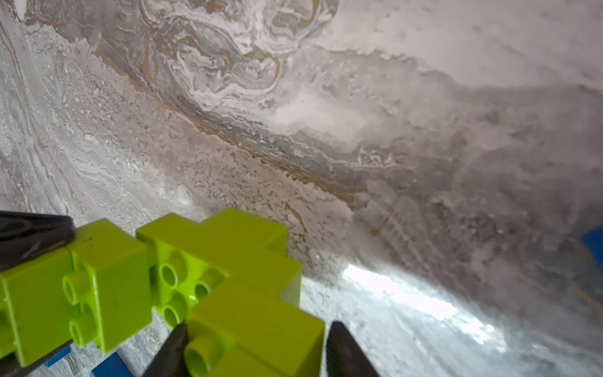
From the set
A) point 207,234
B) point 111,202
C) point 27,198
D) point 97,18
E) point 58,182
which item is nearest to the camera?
point 207,234

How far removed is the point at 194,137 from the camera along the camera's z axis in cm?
14.6

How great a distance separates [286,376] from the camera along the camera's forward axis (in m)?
0.075

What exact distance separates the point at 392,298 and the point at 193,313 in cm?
7.2

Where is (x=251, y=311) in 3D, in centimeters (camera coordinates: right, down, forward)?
(-1.4, 3.0, 8.7)

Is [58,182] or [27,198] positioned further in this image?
[27,198]

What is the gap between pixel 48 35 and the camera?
178 mm

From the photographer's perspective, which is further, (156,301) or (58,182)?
(58,182)

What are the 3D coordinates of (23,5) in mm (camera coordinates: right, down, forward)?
(-187, -114, 183)

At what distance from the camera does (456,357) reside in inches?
4.75

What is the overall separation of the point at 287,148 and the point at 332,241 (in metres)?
0.037

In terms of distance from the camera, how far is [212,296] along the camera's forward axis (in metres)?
0.090

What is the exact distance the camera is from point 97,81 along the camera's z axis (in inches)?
6.60

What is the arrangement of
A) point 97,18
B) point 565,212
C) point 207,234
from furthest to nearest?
1. point 97,18
2. point 207,234
3. point 565,212

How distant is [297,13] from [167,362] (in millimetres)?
106

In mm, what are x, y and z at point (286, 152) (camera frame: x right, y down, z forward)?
(-7, -13, 127)

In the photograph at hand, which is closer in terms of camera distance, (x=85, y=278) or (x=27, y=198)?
(x=85, y=278)

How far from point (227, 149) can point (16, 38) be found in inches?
7.85

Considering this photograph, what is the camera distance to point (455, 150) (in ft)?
0.336

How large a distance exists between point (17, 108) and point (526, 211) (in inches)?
12.45

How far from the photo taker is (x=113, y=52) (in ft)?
0.510

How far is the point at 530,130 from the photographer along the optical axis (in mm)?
94
